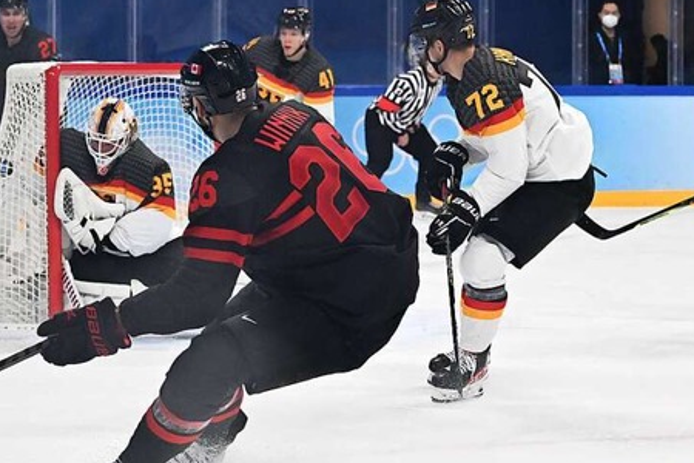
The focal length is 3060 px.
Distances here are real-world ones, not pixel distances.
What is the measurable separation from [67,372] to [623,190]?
9.06m

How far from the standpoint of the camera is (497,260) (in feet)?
24.5

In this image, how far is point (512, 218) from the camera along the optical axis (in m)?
7.47

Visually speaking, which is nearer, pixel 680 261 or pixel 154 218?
pixel 154 218

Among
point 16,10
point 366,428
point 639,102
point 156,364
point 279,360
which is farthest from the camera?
point 639,102

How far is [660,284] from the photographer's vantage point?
11377 millimetres

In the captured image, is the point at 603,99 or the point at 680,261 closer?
the point at 680,261

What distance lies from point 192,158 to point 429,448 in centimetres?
365

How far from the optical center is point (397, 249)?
17.6ft

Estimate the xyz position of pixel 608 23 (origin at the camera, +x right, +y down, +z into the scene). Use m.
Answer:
(1.59, -1.27, 18.64)

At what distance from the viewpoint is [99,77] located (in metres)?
10.0

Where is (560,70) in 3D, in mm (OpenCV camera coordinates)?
(1361, -1027, 19473)

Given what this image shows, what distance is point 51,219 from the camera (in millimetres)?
9091

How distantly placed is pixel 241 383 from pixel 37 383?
2.52 meters

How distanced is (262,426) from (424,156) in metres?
8.23

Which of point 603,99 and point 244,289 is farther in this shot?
point 603,99

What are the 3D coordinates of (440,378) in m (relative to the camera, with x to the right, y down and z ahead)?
(0.23, 0.36, 7.47)

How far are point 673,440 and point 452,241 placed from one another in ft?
3.00

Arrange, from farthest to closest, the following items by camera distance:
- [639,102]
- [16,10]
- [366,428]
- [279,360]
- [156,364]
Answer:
[639,102] → [16,10] → [156,364] → [366,428] → [279,360]

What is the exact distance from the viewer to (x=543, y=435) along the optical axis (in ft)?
21.8

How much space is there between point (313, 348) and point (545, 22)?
14.5 metres

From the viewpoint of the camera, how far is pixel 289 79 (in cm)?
1321

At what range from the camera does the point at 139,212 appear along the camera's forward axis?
8.92 meters
